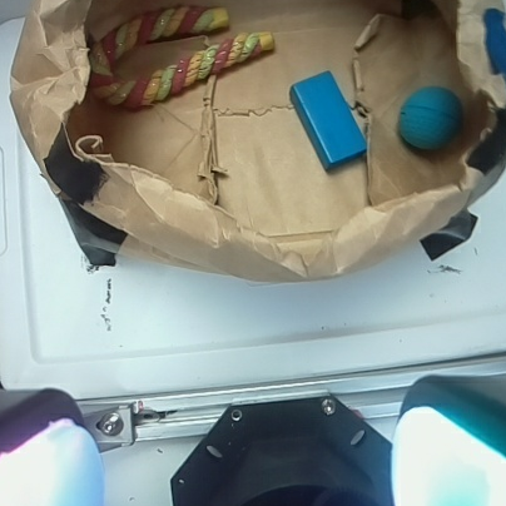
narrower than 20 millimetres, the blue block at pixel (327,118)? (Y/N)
N

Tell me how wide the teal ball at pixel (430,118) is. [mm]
about 38 millimetres

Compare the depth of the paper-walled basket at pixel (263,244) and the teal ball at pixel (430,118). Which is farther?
the teal ball

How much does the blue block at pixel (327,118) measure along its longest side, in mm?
about 65 millimetres

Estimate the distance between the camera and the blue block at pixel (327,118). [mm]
about 273 millimetres

